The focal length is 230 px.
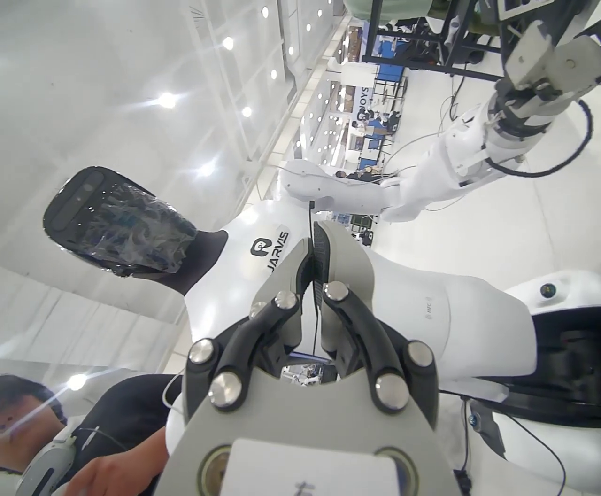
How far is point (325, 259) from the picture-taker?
110mm

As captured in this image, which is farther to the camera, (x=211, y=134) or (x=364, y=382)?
(x=211, y=134)

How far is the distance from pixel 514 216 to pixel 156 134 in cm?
427.5

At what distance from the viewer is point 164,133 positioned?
3.353 m

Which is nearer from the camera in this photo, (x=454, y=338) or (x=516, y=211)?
(x=454, y=338)

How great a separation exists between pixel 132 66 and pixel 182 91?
0.759m

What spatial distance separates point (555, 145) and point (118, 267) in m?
1.989

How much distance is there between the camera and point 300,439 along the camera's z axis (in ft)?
0.158

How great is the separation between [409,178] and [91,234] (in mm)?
626

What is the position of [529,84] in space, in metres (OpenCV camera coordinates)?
(0.190, -0.131, 0.183)

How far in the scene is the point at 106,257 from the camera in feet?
1.158

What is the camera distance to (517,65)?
18.3 centimetres

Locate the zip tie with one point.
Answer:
[311, 221]

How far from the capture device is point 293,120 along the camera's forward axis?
5836 millimetres

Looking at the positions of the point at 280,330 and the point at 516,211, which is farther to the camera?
the point at 516,211

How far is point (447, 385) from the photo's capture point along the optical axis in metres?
0.407

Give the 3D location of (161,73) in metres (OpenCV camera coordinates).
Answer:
(-2.131, -2.347, 3.038)

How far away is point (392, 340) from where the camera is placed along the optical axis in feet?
0.245
